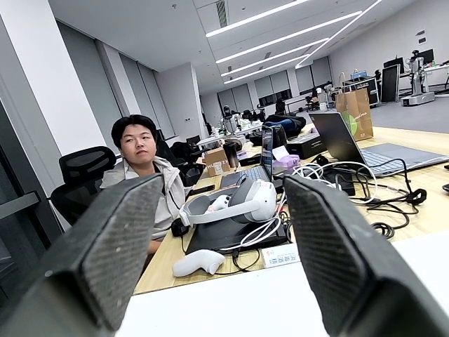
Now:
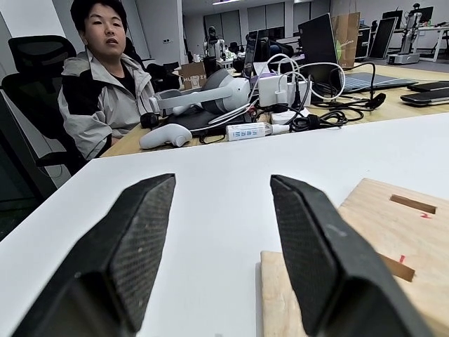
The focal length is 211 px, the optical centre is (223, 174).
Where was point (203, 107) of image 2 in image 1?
[232, 219]
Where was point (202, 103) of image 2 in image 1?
[231, 217]
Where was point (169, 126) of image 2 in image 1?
[202, 254]
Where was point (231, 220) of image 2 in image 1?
out of view
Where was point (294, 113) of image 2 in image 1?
hidden
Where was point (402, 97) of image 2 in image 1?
[444, 187]
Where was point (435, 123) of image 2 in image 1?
out of view
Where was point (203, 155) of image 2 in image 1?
[240, 294]
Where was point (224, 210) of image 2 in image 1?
out of view
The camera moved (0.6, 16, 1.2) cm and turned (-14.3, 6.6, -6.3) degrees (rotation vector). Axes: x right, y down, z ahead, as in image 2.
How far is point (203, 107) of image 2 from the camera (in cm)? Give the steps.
In image 1: (232, 219)
Lens distortion: small
With the camera's turn undone = (232, 219) rotated by (14.3, -6.6, 6.3) degrees = (206, 165)
Parallax in y = 165 - 107 = 58 px
Pixels from centre = 165 - 174 = -9 px
Depth = (focal length · move down - pixels from centre · move ahead) / parallax = (211 · 16 - (-9) · 1.2) / 58 = (3376 - (-10.8)) / 58 = 3386.8 / 58 = 58.4 cm
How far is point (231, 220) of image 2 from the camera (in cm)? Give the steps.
In image 1: out of view, so can't triangulate
Depth by eye ≈ 25.8 cm
